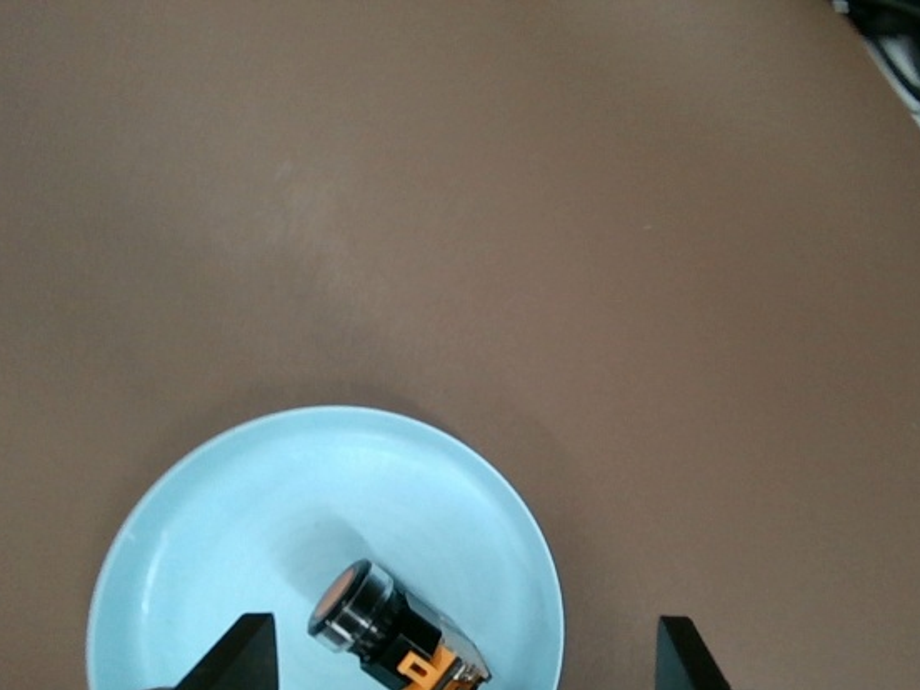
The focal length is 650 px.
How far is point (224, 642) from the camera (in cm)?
13.3
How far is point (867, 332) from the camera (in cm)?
31.5
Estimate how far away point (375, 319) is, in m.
0.285
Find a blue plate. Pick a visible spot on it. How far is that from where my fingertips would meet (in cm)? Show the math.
Where the fingertips would meet: pixel (466, 651), depth ≈ 16.4 cm
Blue plate: pixel (304, 492), depth ≈ 27.2 cm
Forward = object depth − fingertip depth = 27.2 − 16.4 = 10.8 cm
Right of the fingertips ≈ -7.5 cm
Down from the fingertips ≈ -2.6 cm
Total distance = √(forward² + right² + down²) = √(10.8² + (-7.5)² + (-2.6)²) = 13.4 cm
